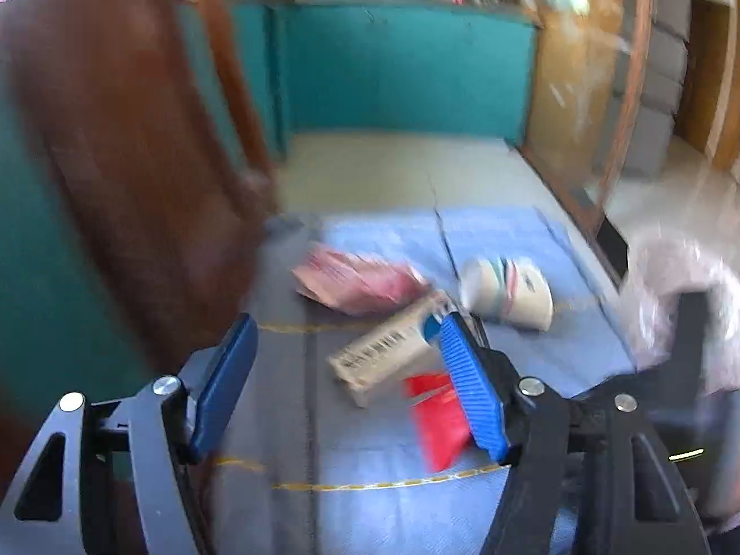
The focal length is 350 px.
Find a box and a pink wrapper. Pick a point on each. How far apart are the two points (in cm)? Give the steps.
Box: pixel (389, 354), depth ≈ 27.8 cm
Pink wrapper: pixel (356, 281), depth ≈ 30.6 cm
Gap across the image ≈ 6.6 cm
Depth gap = 30.6 - 27.8 = 2.8 cm
Straight-line distance = sqrt(gap across the image^2 + depth gap^2) = sqrt(6.6^2 + 2.8^2) = 7.2 cm
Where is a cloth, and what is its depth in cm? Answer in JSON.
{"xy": [389, 517], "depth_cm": 18.0}
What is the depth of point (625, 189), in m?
1.489
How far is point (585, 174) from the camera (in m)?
1.129
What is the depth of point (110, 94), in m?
0.137
